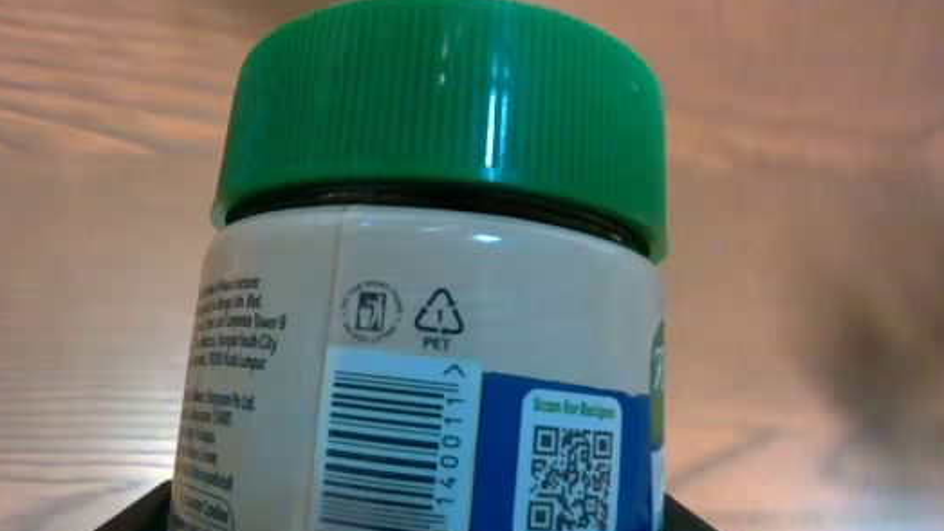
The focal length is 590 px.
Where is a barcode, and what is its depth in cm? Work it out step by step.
Position in the image: (396, 432)
Opposite edges: (316, 488), (466, 502)
Size in the image = sqrt((466 - 316)^2 + (502 - 488)^2) = 151 px
Actual size: about 1.5 cm
Depth = focal length * actual size / size in the image = 590 * 1.5 / 151 = 5.9 cm
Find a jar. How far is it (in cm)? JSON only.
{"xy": [419, 466], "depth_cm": 5.6}
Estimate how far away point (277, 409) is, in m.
0.061
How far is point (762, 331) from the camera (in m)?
0.397
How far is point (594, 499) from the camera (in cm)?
6.1
